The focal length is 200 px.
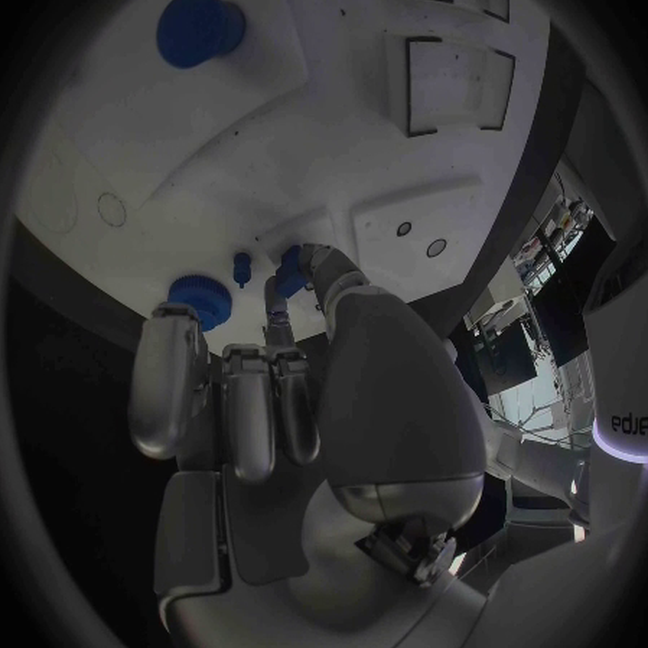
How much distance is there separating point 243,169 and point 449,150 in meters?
0.133

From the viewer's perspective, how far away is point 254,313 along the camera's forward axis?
0.677 ft

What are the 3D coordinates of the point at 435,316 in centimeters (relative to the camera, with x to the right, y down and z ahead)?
(21.4, -1.2, 33.7)

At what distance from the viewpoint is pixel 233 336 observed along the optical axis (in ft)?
0.774

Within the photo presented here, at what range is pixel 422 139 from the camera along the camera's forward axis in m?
0.090

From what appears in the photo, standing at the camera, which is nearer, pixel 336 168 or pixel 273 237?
pixel 336 168

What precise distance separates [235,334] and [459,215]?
0.264m

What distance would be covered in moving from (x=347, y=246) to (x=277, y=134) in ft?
0.295

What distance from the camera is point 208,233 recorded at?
0.114m

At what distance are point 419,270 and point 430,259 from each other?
0.018m

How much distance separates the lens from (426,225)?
0.454 ft

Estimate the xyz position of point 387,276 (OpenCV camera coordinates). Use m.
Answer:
(0.065, -0.039, 0.189)

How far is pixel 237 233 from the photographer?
12.2 cm

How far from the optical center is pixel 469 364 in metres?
1.209

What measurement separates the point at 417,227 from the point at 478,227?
0.082 m

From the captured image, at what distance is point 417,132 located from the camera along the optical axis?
7.0cm

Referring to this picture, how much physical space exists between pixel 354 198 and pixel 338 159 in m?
0.027

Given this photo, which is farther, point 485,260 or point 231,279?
point 485,260

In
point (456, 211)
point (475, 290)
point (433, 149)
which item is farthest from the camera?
point (475, 290)

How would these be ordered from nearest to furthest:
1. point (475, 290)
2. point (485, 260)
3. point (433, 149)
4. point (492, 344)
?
point (433, 149) < point (485, 260) < point (475, 290) < point (492, 344)

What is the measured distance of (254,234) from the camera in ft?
0.416

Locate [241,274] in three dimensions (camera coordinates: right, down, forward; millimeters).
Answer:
(-61, -29, 134)

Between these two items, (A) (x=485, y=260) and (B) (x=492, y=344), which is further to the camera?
(B) (x=492, y=344)
